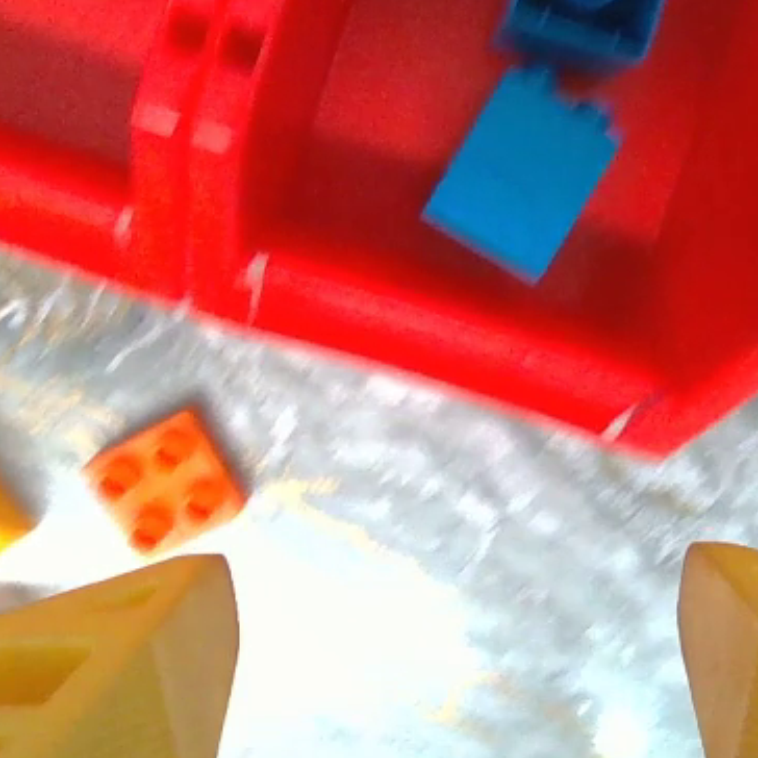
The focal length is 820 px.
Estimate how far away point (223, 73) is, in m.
0.136
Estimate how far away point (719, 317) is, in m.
0.173
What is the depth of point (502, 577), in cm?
23.4
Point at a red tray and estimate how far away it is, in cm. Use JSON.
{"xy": [159, 36], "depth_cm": 13.7}
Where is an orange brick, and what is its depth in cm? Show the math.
Location: (163, 484)
Edge pixels: (111, 514), (218, 458)
Apparent size = √((218 - 111)² + (514 - 458)²) = 121 px
Real size ≈ 3.2 cm
Depth = focal length · real size / apparent size = 820 · 3.2 / 121 = 21.7 cm
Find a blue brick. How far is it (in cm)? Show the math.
Location: (527, 167)
Edge pixels: (479, 250), (569, 100)
Apparent size = √((569 - 479)² + (250 - 100)²) = 175 px
Real size ≈ 4.0 cm
Depth = focal length · real size / apparent size = 820 · 4.0 / 175 = 18.7 cm
